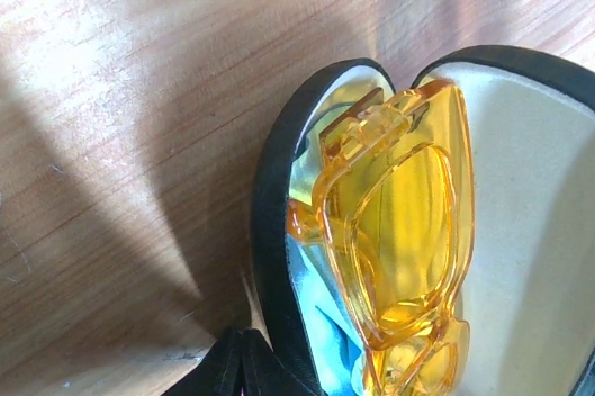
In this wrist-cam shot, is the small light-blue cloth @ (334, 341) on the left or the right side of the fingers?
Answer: right
